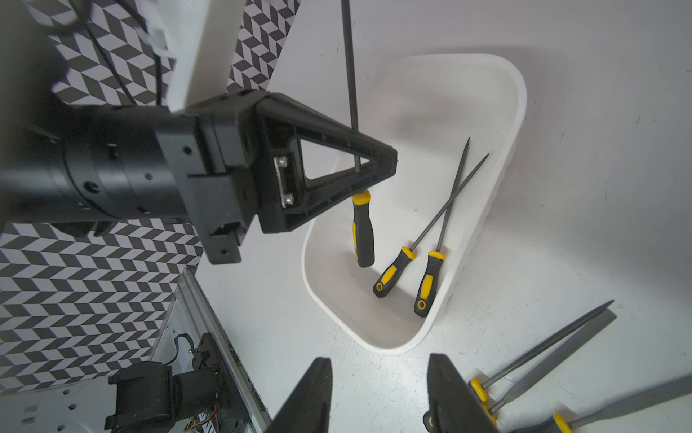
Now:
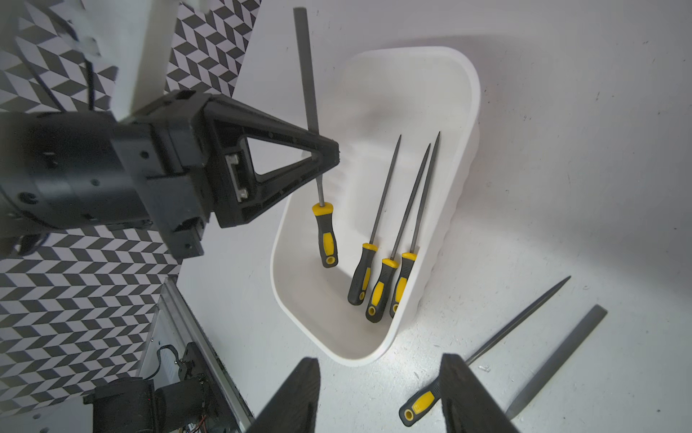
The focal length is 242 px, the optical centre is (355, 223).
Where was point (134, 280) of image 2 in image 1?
[155, 268]
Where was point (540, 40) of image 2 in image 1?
[580, 62]
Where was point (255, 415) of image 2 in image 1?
[270, 410]
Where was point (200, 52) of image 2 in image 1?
[237, 55]
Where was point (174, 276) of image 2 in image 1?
[192, 267]
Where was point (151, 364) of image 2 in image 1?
[165, 351]
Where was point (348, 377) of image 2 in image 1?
[368, 378]
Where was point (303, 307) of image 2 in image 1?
[330, 304]
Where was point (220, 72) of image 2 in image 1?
[252, 74]
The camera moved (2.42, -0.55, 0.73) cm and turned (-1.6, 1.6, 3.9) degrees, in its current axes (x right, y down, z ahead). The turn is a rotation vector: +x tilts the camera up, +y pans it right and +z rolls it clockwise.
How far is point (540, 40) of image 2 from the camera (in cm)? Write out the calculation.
Same point in image 1: (580, 62)
Lens distortion: small, but non-square pixels can throw off triangulation
Depth ≈ 20.5 cm
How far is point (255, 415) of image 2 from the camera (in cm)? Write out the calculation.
Same point in image 1: (270, 410)
Lens distortion: small, but non-square pixels can throw off triangulation
Depth ≈ 32.6 cm
